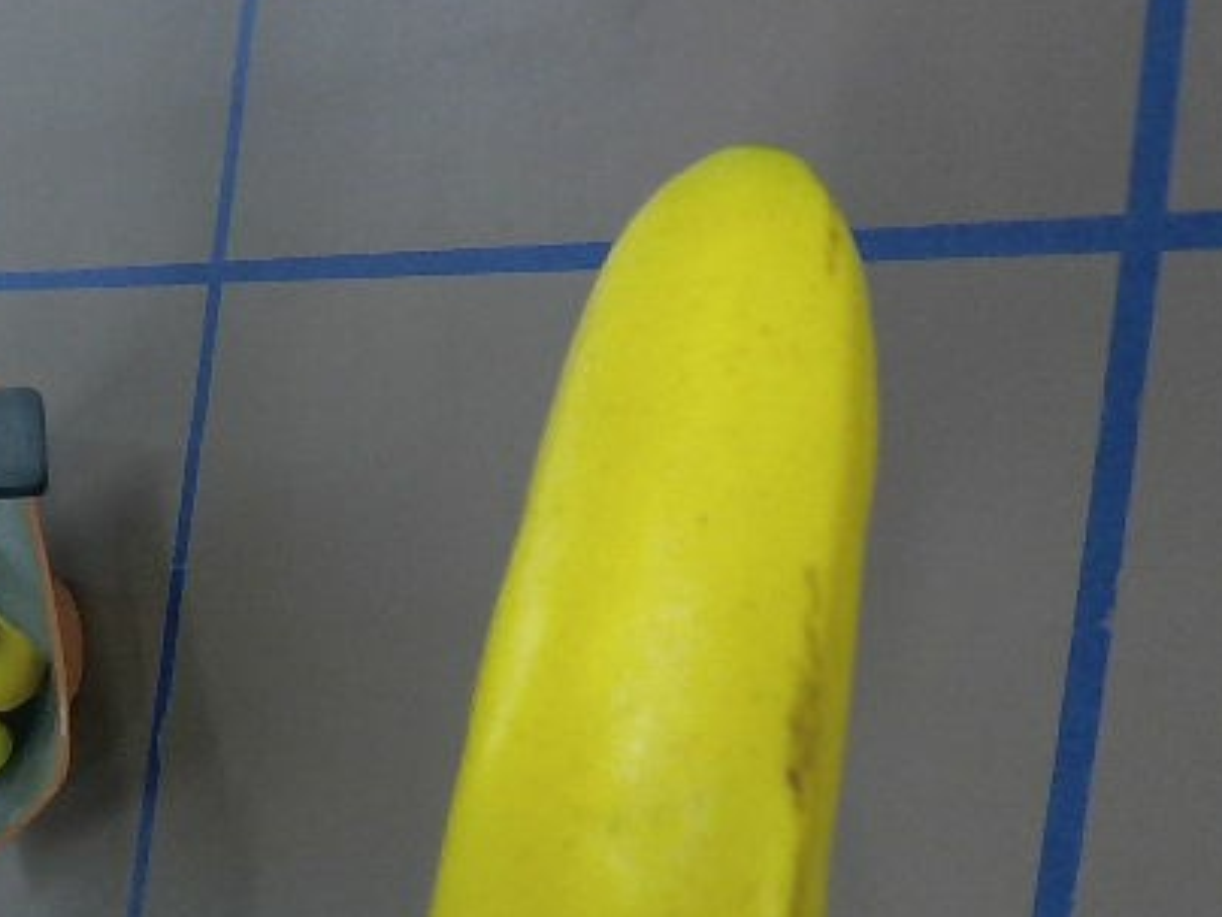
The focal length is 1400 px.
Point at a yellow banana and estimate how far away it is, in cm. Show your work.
Position in the image: (654, 788)
Opposite edges: (477, 696), (846, 741)
Size in pixels = √((846 - 477)² + (741 - 696)²) = 372 px
Actual size ≈ 3.9 cm
Distance from the camera = focal length · actual size / size in pixels = 1400 · 3.9 / 372 = 14.7 cm
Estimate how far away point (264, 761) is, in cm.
59.7
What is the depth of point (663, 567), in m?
0.146
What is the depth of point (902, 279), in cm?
41.6
